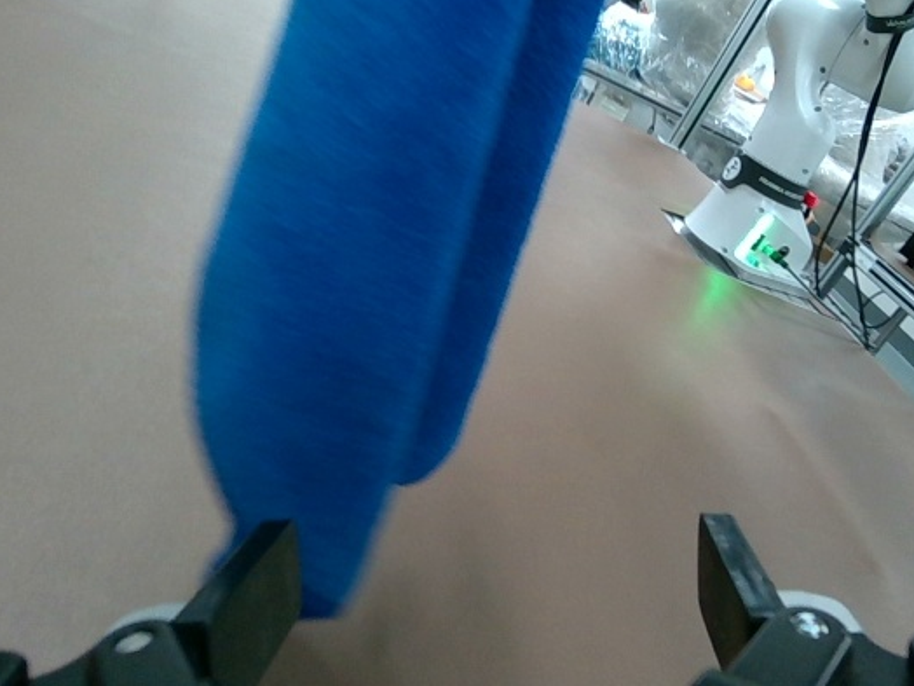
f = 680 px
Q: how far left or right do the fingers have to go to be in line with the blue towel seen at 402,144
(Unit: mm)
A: left by 19 mm
